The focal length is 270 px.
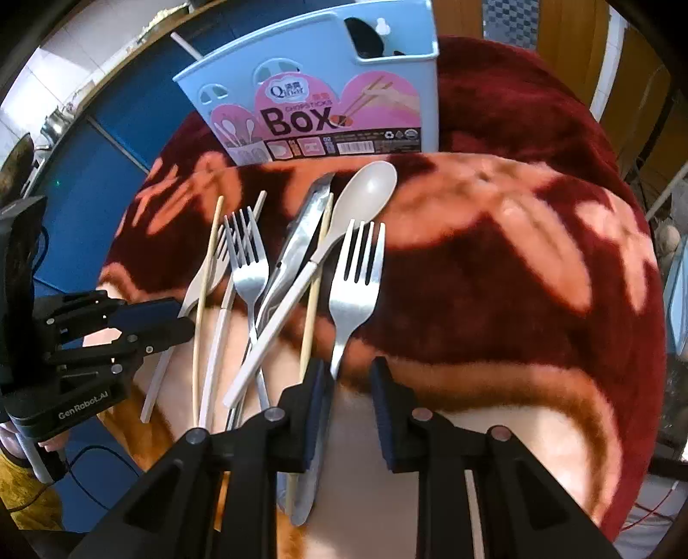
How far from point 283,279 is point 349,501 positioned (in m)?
0.12

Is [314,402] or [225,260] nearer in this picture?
[314,402]

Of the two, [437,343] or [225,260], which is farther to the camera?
[225,260]

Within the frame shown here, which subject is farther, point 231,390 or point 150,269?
point 150,269

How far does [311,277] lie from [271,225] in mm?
58

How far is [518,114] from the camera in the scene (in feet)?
0.49

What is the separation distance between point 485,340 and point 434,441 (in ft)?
0.21

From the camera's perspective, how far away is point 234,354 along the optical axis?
145 mm

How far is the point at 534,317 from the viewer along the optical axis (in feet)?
0.35

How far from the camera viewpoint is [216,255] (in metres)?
0.17

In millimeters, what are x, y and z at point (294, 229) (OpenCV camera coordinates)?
(-31, -42, 156)

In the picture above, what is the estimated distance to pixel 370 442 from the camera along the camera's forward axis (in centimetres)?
11.1

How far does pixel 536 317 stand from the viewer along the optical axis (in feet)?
0.35

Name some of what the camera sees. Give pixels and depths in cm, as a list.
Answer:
- beige plastic spoon [370, 187]: 14.6 cm
- shiny steel fork [357, 284]: 13.2 cm

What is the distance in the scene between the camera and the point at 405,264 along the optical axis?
0.440ft

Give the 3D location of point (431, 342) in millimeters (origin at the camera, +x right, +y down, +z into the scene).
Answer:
(41, 21, 119)

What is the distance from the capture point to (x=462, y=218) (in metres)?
0.13

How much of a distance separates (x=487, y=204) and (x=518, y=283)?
2.02 inches
